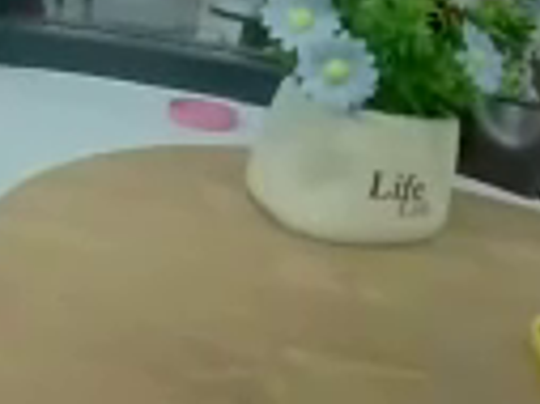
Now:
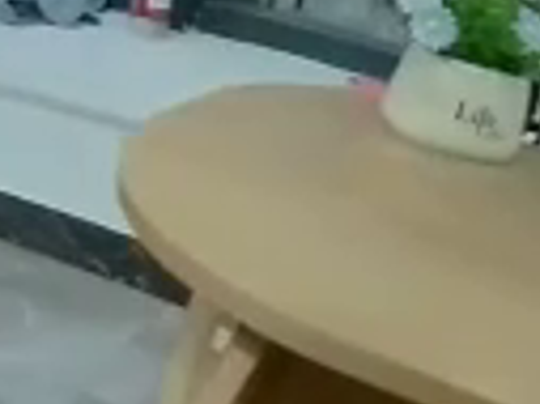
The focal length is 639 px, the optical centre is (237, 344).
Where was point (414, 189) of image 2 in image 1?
[353, 367]
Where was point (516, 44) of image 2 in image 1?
[462, 83]
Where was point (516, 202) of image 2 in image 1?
[485, 328]
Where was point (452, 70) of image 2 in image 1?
[361, 126]
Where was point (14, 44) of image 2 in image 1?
out of view
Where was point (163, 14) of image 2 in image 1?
out of view
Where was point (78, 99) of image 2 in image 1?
out of view
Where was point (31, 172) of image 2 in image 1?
out of view
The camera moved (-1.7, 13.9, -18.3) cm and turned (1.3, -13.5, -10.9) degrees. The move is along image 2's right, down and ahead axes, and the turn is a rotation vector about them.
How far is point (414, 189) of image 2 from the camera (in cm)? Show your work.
Same point in image 1: (353, 367)
Lens distortion: too large to triangulate
Depth by eye ≈ 43.0 cm
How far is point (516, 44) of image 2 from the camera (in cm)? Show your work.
Same point in image 1: (462, 83)
Lens distortion: too large to triangulate
Depth by eye ≈ 44.3 cm
